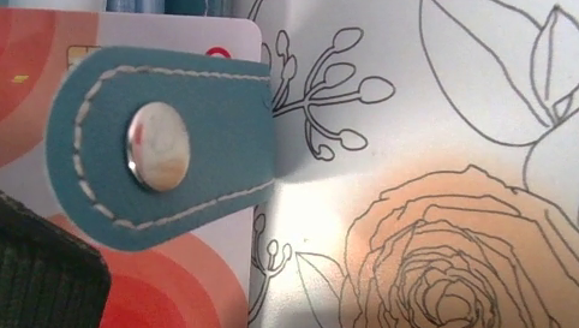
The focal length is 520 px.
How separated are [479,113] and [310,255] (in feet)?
0.118

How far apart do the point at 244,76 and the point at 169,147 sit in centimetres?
2.3

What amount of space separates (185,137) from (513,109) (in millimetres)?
42

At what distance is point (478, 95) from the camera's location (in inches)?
2.77

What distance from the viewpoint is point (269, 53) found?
9.3cm

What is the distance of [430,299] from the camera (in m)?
0.076

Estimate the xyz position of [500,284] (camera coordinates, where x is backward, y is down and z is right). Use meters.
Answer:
(-0.069, 0.016, 0.027)

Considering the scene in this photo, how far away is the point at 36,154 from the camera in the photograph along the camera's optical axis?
0.243 ft

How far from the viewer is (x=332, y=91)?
0.085 metres

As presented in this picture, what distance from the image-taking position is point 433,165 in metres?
0.075

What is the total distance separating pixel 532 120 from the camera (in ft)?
0.217

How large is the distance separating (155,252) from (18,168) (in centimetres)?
2.7

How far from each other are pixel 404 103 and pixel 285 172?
0.025 meters

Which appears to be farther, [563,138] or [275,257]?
[275,257]

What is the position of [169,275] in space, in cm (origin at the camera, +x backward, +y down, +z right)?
(-8.9, 2.0, -2.1)

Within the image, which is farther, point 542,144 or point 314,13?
point 314,13

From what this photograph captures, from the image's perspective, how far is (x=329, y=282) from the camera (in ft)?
0.284

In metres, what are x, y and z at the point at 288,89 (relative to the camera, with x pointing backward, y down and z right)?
(-0.090, -0.013, 0.000)

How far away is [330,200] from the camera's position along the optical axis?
86 millimetres

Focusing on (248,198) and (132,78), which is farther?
(248,198)
